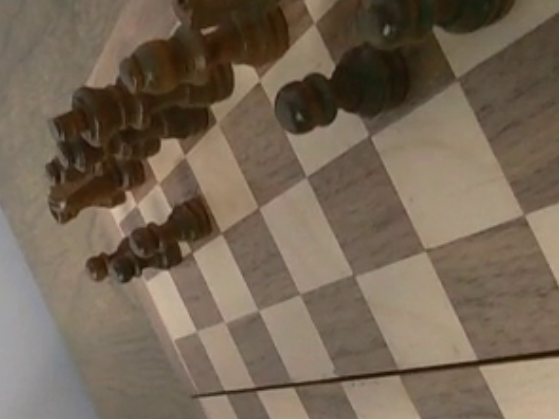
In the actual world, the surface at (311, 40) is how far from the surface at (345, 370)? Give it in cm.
9.8 cm
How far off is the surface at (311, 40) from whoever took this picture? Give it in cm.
18.7 cm
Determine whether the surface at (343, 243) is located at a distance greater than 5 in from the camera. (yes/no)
yes
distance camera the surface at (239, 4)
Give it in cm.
16.0 cm
